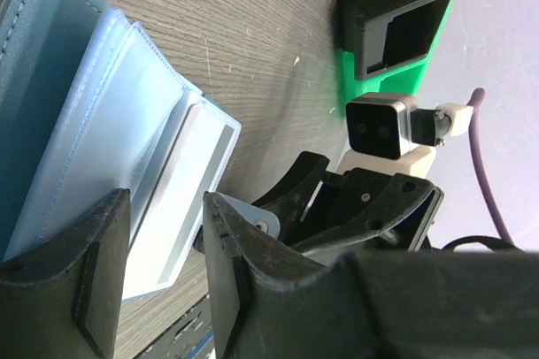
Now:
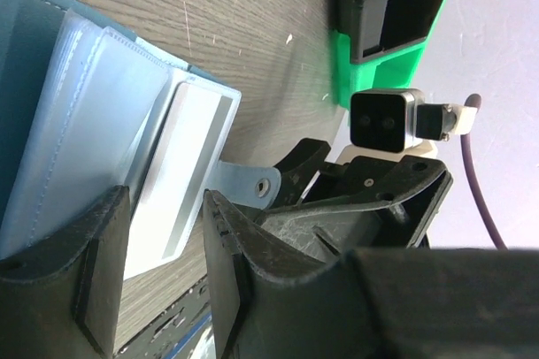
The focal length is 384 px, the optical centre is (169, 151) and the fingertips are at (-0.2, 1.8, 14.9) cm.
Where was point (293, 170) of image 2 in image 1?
[293, 190]
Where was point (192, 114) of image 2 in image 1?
[199, 138]
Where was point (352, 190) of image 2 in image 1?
[348, 210]
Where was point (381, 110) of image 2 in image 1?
[374, 119]
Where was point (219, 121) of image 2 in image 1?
[221, 150]
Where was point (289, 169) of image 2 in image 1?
[289, 190]
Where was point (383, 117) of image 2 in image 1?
[377, 125]
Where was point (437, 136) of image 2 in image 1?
[432, 142]
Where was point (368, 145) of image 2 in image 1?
[367, 151]
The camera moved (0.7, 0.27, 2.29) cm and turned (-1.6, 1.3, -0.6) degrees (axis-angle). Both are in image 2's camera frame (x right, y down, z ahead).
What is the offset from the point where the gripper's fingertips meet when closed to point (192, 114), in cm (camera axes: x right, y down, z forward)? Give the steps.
Same point in image 1: (199, 138)
Lens distortion: too large to triangulate
Depth by eye: about 15.6 cm
Right of the camera = (x - centre x) * depth / focal length = (192 - 169) * 15.6 / 384 = 0.9 cm
Down from the camera = (y - centre y) * depth / focal length = (114 - 151) * 15.6 / 384 = -1.5 cm
Offset = (right, down, depth) - fingertips = (0.9, -1.5, 15.6) - (-0.2, 1.8, 14.9) = (1.1, -3.3, 0.7) cm
Between the fingers? no
